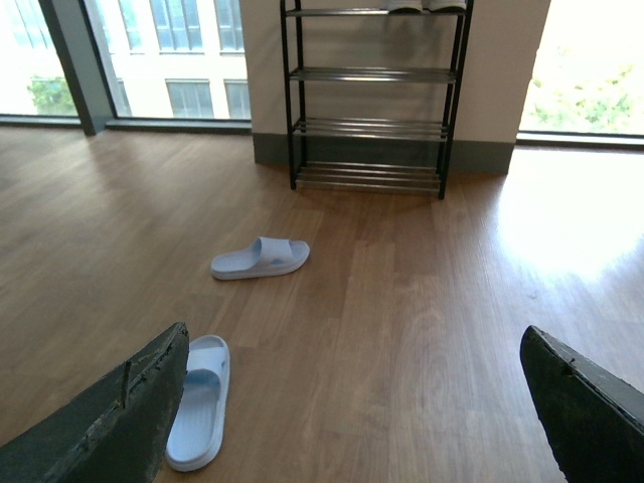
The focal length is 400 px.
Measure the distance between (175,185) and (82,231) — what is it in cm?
35.9

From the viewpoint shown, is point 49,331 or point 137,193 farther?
point 137,193

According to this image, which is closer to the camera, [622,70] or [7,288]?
[7,288]

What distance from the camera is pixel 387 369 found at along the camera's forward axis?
72.3 centimetres

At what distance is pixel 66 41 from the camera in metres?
1.671

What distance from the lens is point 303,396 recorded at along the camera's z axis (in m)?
0.677

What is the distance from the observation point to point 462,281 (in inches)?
36.88

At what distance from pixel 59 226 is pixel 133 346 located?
23.42 inches

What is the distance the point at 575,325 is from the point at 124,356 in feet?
2.924

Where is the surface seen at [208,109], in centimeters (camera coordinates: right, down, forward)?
(-58.8, -71.2, 207.3)

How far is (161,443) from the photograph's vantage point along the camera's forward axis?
0.086 metres

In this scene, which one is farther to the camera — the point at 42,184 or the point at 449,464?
the point at 42,184

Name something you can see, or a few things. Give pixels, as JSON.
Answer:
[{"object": "black shoe rack", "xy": [369, 125]}]

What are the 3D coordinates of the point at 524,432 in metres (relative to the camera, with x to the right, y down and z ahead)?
(0.318, 0.292, 0.623)

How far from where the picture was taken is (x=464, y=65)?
4.070 ft

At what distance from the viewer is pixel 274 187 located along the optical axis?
54.55 inches

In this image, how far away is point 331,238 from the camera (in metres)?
1.100

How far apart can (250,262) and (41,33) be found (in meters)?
1.831
